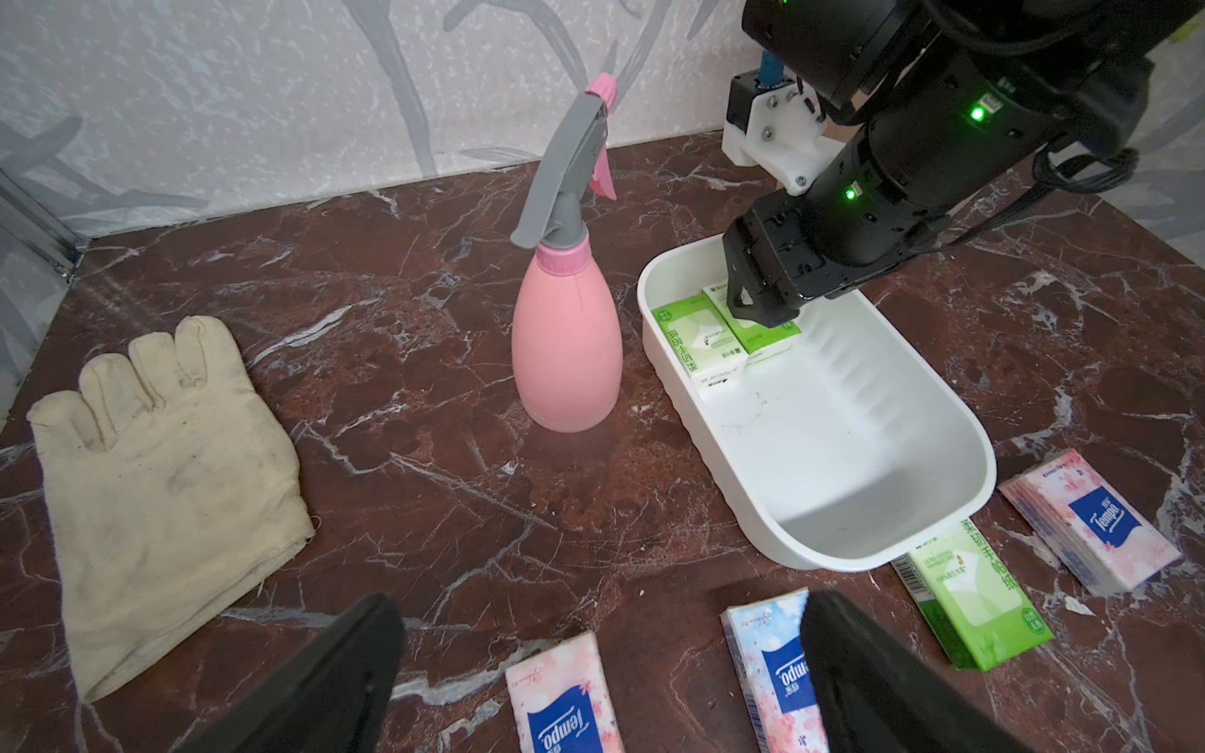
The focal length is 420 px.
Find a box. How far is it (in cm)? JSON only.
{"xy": [759, 625], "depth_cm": 24.2}
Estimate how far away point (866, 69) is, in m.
0.17
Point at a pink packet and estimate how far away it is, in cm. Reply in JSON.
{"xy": [554, 683], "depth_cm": 22.4}
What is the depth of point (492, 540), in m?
0.29
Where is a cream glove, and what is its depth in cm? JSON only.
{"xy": [165, 453], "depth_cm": 31.0}
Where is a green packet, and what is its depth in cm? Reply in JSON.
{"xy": [981, 615], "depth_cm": 24.4}
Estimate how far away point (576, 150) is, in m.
0.20
